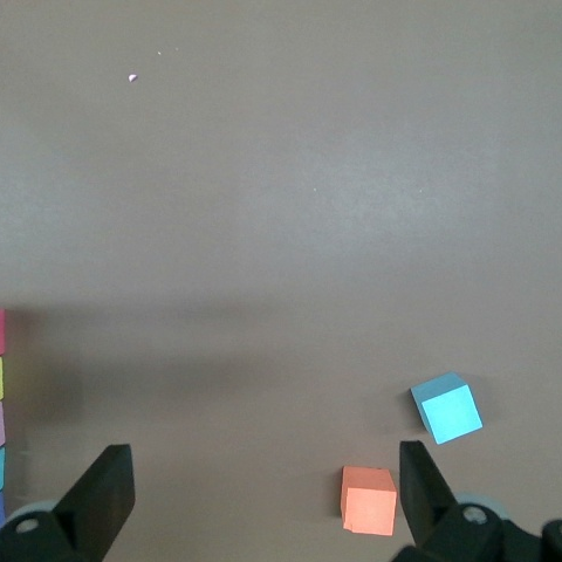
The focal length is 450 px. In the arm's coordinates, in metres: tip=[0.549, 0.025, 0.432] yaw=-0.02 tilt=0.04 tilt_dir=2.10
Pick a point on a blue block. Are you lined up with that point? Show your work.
Blue block: at (444, 401)
Spot straight below the gripper: (293, 301)
Gap right in the image ~ 0.185 m
Gap up in the image ~ -0.121 m
Image right, in the arm's axes = (cos(yaw), sin(yaw)) = (cos(-0.02), sin(-0.02)) = (1.000, -0.020)
Image up, in the arm's axes = (-sin(yaw), cos(yaw)) = (0.020, 1.000)
Move = gap right * image right + gap up * image up = 0.185 * (1.000, -0.020) + (-0.121) * (0.020, 1.000) = (0.183, -0.125) m
New position = tip + move = (0.549, 0.025) + (0.183, -0.125) = (0.732, -0.100) m
Distance to move = sqrt(0.183**2 + (-0.125)**2) = 0.222 m
Lined up (within 0.02 m)? 0.222 >= 0.02, so no
